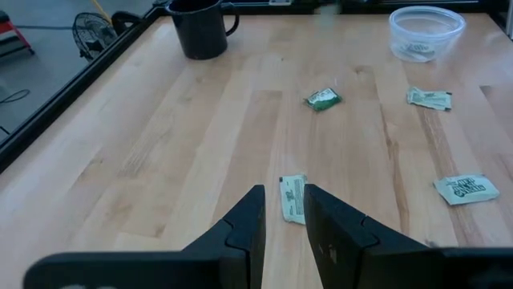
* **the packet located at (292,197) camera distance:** 10.9 inches.
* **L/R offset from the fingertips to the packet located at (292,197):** Right by 1.0 inches.
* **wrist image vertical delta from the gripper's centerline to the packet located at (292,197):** Down by 3.5 inches.
